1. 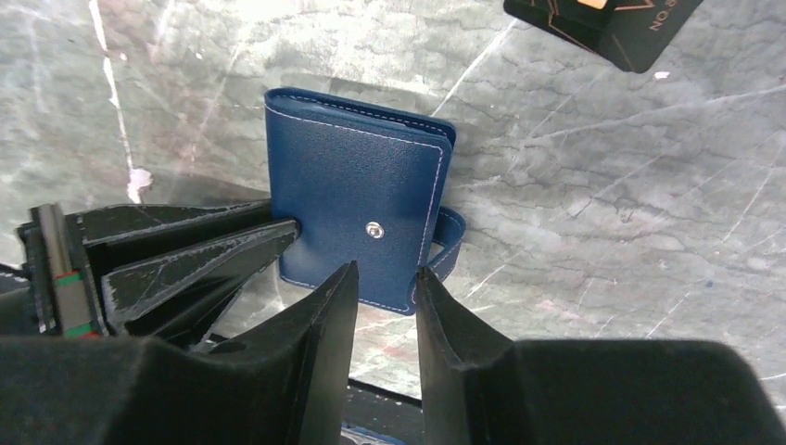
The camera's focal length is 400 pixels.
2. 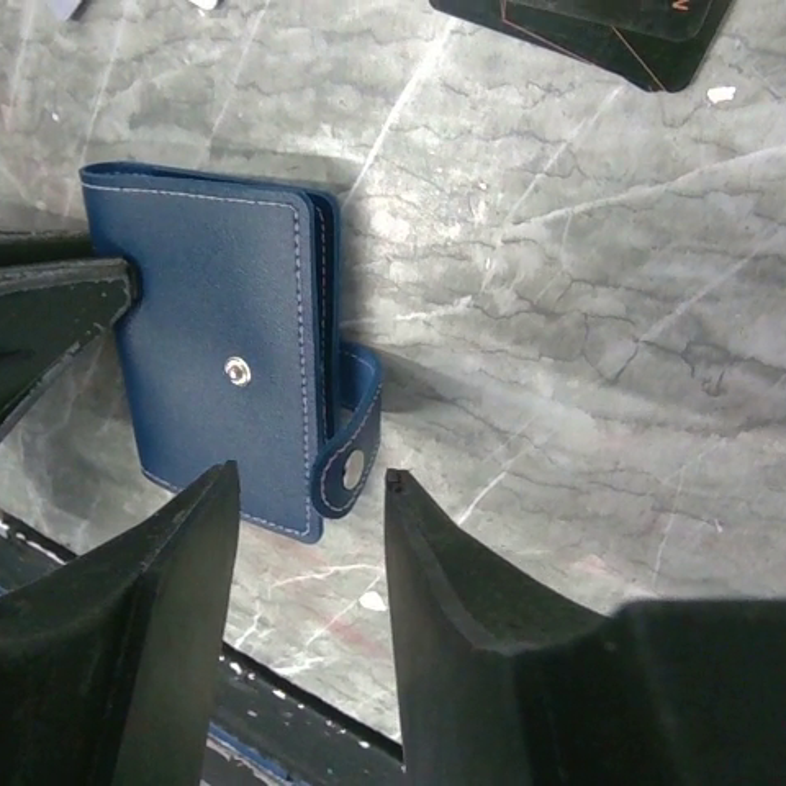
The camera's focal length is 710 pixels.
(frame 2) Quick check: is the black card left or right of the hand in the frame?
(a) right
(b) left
(a) right
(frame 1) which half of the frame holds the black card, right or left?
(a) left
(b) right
(b) right
